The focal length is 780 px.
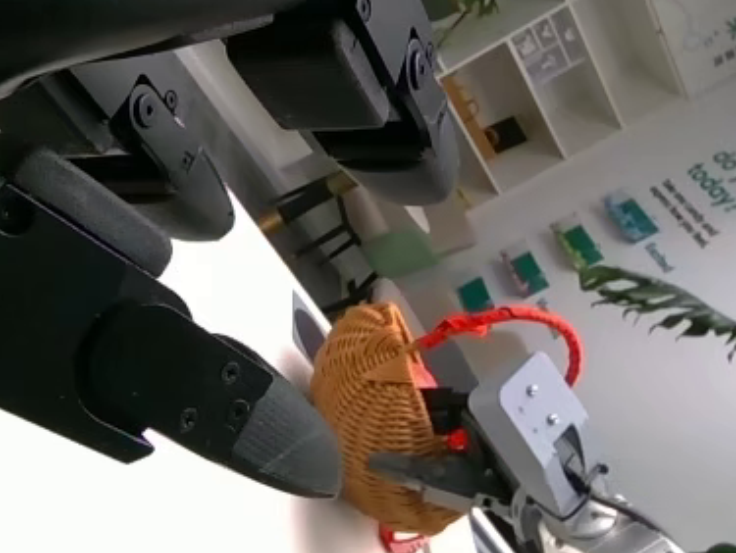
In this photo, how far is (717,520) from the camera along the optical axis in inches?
108.14

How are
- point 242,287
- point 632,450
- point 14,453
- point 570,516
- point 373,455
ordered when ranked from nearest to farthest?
point 14,453, point 570,516, point 373,455, point 242,287, point 632,450

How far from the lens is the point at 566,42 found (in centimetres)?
413.8

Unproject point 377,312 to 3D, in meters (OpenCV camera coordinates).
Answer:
(0.007, 0.028, 0.629)

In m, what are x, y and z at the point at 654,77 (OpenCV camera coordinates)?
(1.571, -1.100, 4.284)

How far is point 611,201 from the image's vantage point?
3.938 meters

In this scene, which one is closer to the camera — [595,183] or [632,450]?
[632,450]

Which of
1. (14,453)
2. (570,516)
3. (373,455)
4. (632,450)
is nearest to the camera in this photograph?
(14,453)

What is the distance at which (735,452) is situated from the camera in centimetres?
285.9

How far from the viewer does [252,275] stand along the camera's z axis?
2.367 feet

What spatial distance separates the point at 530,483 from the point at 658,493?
2672mm

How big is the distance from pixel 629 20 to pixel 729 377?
2.025 meters

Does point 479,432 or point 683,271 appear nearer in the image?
point 479,432

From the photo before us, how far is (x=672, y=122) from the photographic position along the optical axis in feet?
13.350

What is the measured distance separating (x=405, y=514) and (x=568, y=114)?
162.74 inches

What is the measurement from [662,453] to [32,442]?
2968mm

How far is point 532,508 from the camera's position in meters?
0.506

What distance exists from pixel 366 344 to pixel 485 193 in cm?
394.0

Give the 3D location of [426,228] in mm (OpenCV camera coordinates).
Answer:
(264, -225, 3582)

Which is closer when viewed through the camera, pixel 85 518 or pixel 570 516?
pixel 85 518

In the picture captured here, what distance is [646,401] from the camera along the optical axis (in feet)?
10.312

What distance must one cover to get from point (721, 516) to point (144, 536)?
9.108 ft

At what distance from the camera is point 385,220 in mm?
3632
